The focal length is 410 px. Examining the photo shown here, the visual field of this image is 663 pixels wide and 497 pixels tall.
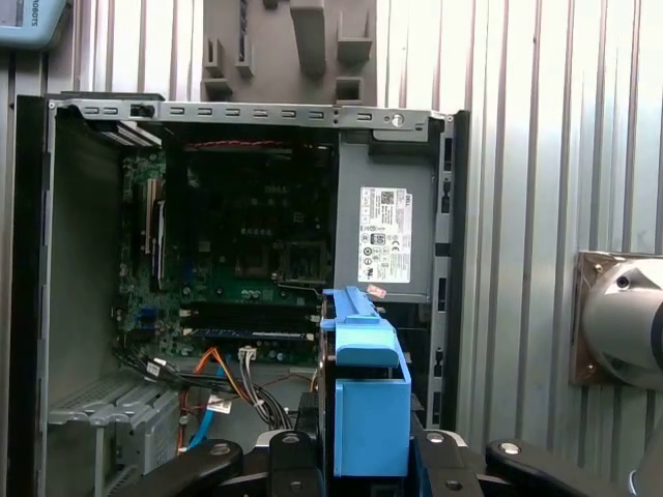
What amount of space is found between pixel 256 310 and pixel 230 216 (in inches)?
4.42

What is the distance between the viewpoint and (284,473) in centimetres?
9.6

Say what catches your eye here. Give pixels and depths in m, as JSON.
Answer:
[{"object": "blue bracket", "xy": [363, 384], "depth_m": 0.113}]

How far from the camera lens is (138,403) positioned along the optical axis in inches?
15.10

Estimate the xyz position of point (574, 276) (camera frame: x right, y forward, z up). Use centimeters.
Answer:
(29.9, 49.7, -2.9)

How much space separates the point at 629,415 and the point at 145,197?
2.098ft

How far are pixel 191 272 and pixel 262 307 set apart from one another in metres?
0.093

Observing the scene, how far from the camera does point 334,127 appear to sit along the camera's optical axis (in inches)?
12.85

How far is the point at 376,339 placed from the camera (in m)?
0.120

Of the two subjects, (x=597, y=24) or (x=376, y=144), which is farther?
(x=597, y=24)

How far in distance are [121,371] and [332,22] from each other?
48.4 centimetres

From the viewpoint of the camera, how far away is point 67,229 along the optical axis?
0.376 metres

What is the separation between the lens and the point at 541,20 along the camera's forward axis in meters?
0.495

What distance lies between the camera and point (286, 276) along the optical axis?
47.5 centimetres

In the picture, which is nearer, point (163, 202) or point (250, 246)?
point (163, 202)

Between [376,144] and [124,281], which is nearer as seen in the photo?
[376,144]

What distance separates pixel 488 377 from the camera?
0.498m

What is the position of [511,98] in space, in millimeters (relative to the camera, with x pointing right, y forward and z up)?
(221, 496, 188)
